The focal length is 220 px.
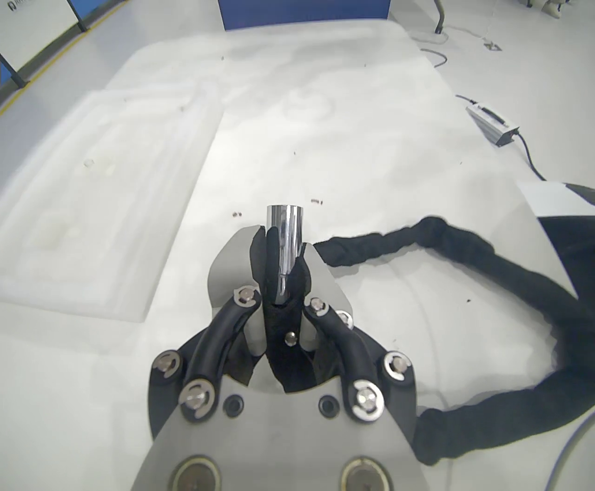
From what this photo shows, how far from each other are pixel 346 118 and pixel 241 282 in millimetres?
288

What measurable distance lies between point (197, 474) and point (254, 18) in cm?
76.5

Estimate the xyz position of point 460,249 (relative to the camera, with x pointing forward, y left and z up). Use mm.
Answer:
(174, -142, 0)

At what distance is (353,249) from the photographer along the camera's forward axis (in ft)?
0.582

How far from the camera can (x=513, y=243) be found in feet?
0.603

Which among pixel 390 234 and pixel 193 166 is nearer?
pixel 390 234

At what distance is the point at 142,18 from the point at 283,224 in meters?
4.183

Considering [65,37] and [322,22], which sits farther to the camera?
[65,37]

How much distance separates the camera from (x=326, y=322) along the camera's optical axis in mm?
82

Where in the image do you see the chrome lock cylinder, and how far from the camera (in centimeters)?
[284,228], 11.4 centimeters

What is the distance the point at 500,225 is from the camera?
7.61 inches

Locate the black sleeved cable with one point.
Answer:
(511, 274)

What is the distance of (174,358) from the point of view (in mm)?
73

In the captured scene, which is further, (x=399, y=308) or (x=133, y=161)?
(x=133, y=161)

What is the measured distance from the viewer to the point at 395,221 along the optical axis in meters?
0.205

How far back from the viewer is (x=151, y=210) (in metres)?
0.193

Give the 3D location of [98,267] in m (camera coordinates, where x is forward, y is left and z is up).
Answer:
(0.171, 0.148, -0.014)

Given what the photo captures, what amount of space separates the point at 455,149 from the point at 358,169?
4.63 inches

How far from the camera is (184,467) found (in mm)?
46
